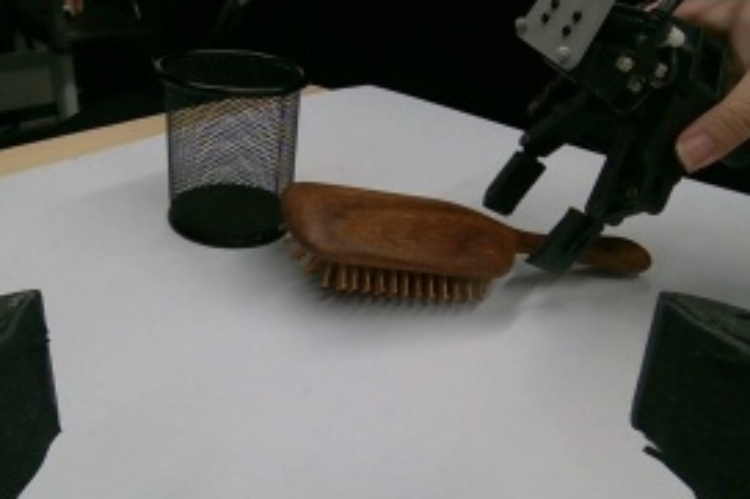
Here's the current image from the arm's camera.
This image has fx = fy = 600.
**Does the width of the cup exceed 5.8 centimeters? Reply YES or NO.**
YES

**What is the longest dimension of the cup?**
The object referred to as the cup is roughly 12.9 centimeters long.

